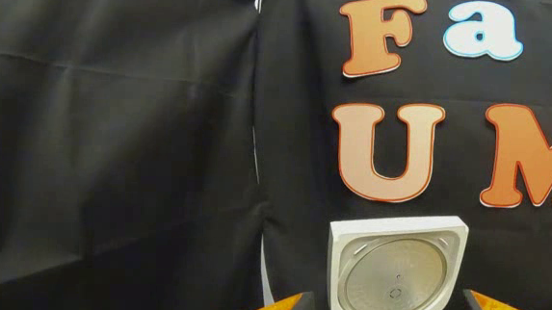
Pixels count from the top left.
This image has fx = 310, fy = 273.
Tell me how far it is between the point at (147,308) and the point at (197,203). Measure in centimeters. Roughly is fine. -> ~34 centimeters
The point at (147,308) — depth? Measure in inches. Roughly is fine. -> ~24 inches
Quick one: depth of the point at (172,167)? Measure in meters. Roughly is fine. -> ~0.74 meters
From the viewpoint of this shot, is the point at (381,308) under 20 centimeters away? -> no
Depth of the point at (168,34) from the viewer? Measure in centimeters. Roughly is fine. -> ~73 centimeters
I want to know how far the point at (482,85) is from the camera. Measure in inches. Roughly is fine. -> ~26 inches
